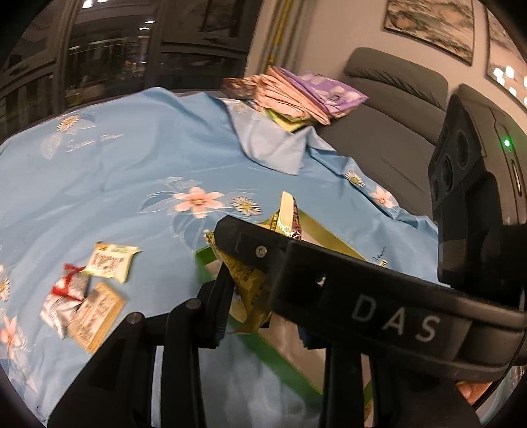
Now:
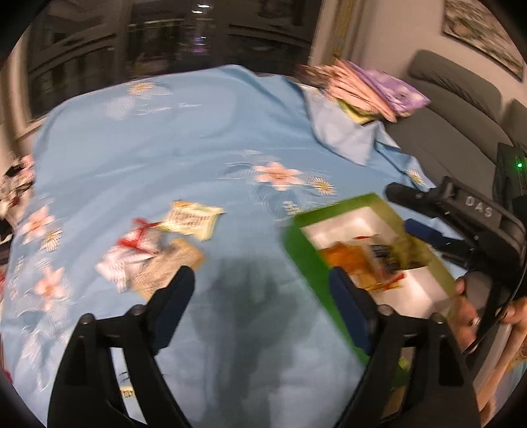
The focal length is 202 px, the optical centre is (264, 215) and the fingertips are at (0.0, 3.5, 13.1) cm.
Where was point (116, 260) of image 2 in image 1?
[51, 309]
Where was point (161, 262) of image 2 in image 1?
[87, 308]
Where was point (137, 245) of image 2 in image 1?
[66, 292]
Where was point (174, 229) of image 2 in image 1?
[96, 274]
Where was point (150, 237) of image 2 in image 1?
[76, 284]
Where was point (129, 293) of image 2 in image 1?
[68, 340]
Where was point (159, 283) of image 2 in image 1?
[88, 329]
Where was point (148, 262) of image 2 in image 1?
[78, 308]
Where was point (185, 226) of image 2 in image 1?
[103, 270]
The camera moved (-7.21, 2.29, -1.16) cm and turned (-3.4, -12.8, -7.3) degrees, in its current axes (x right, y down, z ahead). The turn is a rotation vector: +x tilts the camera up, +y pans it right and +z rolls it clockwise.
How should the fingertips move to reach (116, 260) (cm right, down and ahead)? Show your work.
Same point in image 1: (51, 309)
Lens distortion: too large to triangulate
Estimated depth ≈ 21.1 cm
Right of the camera ≈ -19.7 cm
Down from the camera ≈ 6.0 cm
Offset = (right, down, depth) - fingertips = (-19.7, 6.0, 21.1) - (0.0, 3.5, 13.1) = (-19.7, 2.5, 8.0) cm
Would closing now pinch that exact spot? no
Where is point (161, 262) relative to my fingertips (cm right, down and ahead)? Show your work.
Same point in image 1: (87, 308)
Lens distortion: too large to triangulate
Estimated depth ≈ 24.6 cm
Right of the camera ≈ -14.0 cm
Down from the camera ≈ 6.4 cm
Offset = (right, down, depth) - fingertips = (-14.0, 6.4, 24.6) - (0.0, 3.5, 13.1) = (-14.0, 2.9, 11.5) cm
Would closing now pinch that exact spot? no
